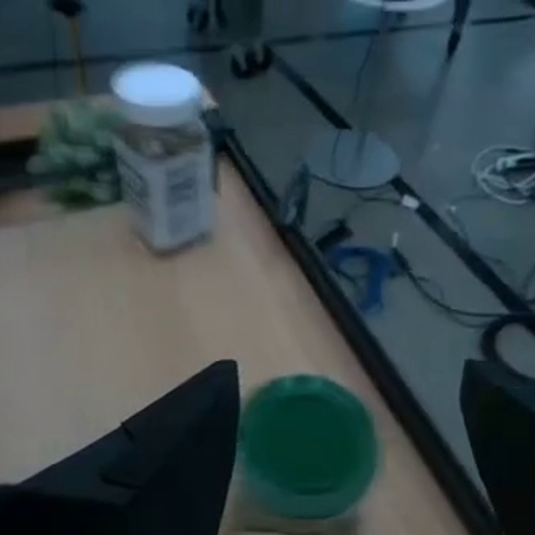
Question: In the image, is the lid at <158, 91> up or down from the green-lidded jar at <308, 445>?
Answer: up

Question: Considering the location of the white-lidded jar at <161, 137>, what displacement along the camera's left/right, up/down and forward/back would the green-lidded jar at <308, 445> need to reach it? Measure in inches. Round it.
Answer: left: 3 inches, up: 5 inches, forward: 5 inches

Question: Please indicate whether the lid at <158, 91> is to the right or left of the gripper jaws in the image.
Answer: left

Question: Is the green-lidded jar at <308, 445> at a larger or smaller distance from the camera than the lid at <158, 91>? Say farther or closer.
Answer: closer

